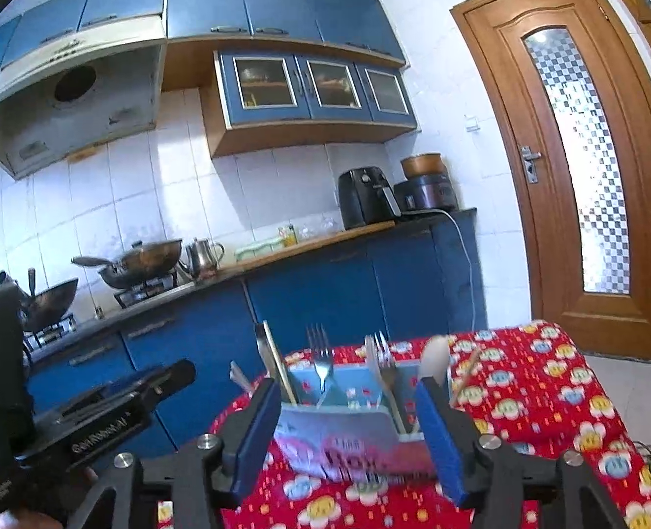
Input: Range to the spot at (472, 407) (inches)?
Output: Maybe 11.9 in.
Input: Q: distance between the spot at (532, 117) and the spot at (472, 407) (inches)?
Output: About 55.4 in apart.
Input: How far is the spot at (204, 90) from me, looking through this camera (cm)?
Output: Maybe 117.9 cm.
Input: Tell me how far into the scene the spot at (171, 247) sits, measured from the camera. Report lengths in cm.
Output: 90.0 cm or so.
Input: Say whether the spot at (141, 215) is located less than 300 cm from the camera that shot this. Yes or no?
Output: Yes
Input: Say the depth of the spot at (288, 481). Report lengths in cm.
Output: Around 26.9 cm.
